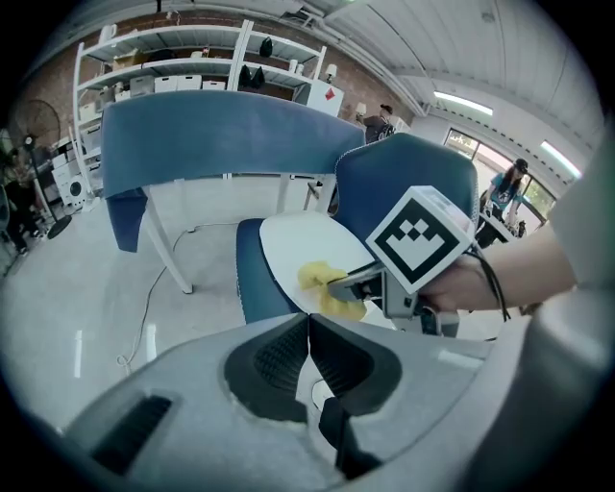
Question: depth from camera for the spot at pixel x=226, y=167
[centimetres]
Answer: That's 32.7 centimetres.

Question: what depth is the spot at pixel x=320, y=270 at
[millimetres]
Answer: The camera is 248 millimetres from the spot at pixel x=320, y=270.

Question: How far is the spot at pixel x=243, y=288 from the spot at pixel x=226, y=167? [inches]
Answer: Straight line: 12.2 inches.

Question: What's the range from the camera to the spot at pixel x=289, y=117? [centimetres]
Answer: 32.4 centimetres.

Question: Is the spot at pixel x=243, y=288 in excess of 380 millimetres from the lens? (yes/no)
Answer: No

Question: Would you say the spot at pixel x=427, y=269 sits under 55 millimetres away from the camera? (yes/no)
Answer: No

